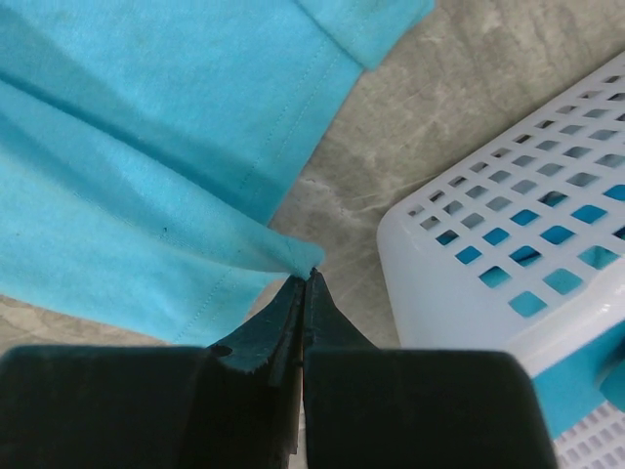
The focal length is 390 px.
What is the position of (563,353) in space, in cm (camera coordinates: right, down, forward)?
(5.0, 2.5, 7.8)

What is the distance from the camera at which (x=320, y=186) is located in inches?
6.48

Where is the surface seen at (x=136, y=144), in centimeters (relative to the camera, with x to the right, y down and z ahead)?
(-6.3, -3.0, 13.2)

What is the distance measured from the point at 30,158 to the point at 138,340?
9.5 centimetres

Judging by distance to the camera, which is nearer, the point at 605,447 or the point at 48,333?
the point at 48,333

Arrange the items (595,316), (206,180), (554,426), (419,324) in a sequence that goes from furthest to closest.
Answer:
1. (554,426)
2. (206,180)
3. (419,324)
4. (595,316)

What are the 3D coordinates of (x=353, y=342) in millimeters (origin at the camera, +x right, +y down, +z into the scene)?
(7, 23, 80)

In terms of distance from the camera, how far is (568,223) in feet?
0.350

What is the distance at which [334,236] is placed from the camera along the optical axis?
183mm

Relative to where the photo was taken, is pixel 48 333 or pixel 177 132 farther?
pixel 48 333

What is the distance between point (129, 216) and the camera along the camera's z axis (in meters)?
0.140

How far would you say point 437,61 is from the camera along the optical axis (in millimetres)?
148

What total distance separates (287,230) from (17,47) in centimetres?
10.9

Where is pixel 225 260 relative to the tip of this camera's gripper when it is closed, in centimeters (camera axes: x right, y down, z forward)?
(-3.4, -0.7, 1.1)

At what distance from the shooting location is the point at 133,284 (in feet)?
0.520

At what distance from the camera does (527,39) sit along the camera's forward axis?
0.155 m

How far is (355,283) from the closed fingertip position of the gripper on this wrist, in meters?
0.063

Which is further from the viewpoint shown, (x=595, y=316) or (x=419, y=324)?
(x=419, y=324)

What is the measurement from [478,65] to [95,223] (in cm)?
16.1

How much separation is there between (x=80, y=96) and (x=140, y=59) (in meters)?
0.022

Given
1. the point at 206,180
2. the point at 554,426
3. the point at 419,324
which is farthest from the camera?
the point at 554,426

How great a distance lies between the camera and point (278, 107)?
0.138m

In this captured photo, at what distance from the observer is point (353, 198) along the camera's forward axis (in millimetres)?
173

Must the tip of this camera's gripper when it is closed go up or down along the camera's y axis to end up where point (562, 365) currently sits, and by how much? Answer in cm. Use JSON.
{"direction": "down", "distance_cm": 6.8}

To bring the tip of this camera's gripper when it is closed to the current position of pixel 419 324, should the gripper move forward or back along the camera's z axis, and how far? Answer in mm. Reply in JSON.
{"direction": "back", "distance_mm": 26}

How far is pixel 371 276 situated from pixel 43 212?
0.485 feet

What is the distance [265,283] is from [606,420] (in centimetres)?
32.6
